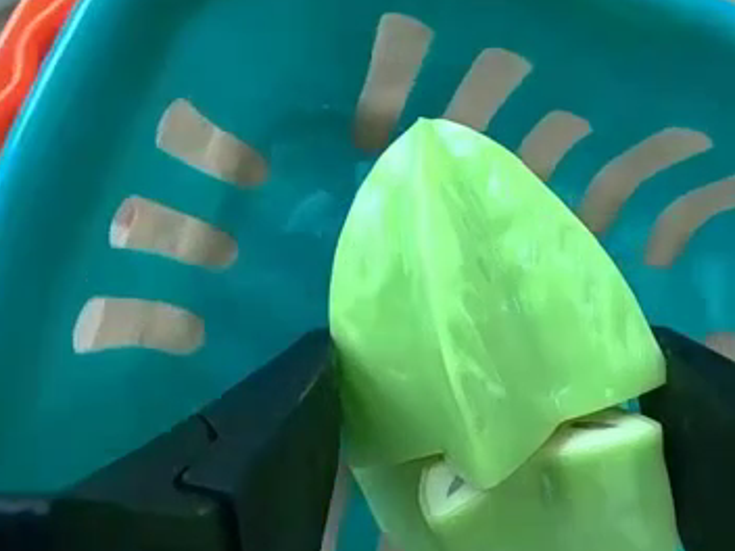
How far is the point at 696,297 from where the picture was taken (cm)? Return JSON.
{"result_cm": 21.7}

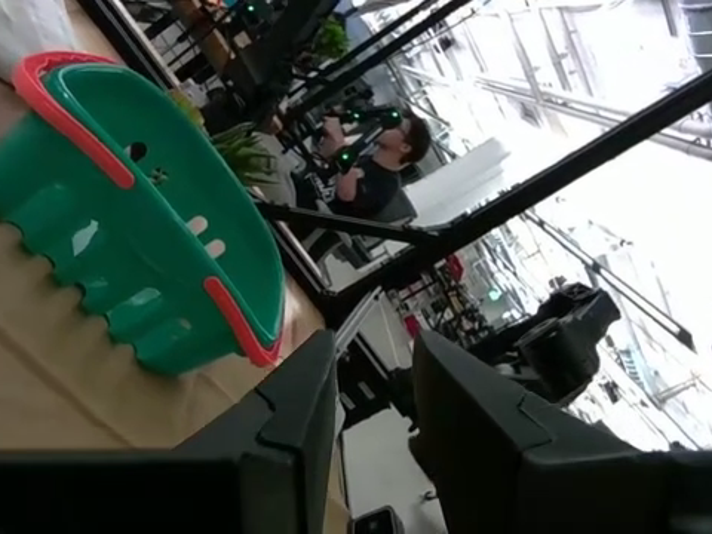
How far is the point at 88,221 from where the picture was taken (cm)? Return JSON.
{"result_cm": 27.2}

